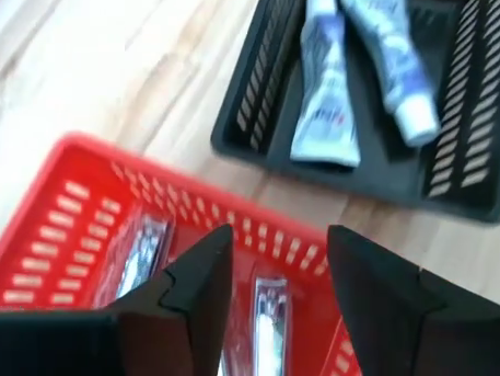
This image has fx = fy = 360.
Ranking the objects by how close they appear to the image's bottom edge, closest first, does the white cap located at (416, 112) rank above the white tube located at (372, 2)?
yes
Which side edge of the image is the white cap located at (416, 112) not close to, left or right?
left
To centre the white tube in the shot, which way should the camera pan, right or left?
right
